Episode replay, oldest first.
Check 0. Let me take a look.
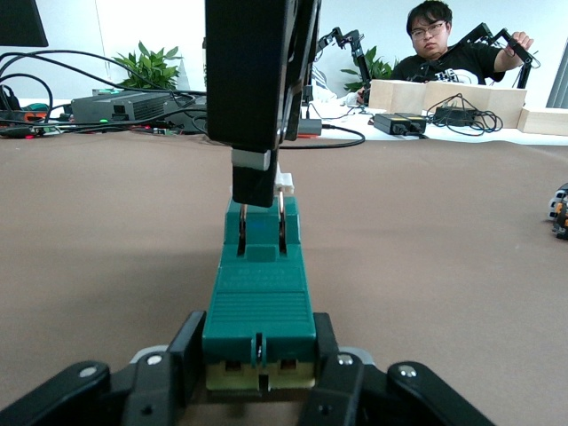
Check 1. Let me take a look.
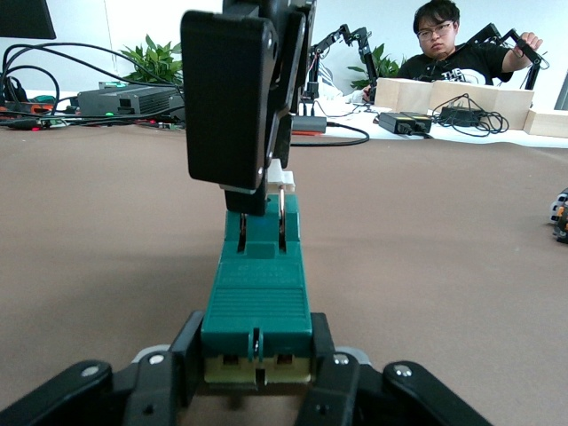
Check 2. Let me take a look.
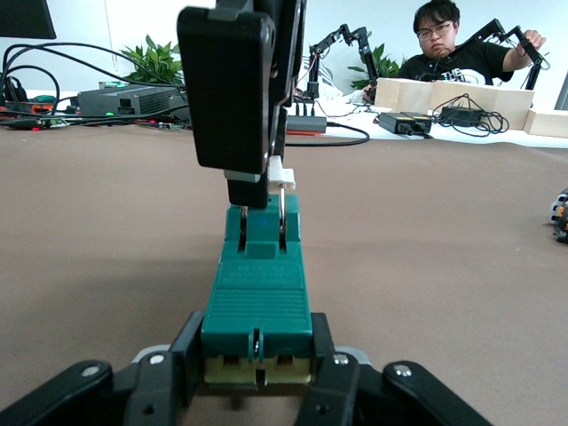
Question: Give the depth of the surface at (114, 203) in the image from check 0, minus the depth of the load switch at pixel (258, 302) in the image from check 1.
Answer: 172 millimetres

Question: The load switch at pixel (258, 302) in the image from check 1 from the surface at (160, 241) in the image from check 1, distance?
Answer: approximately 131 millimetres

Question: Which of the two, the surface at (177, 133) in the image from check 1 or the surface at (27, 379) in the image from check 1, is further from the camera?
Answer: the surface at (177, 133) in the image from check 1

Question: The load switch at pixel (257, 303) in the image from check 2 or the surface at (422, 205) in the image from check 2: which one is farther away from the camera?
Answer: the surface at (422, 205) in the image from check 2

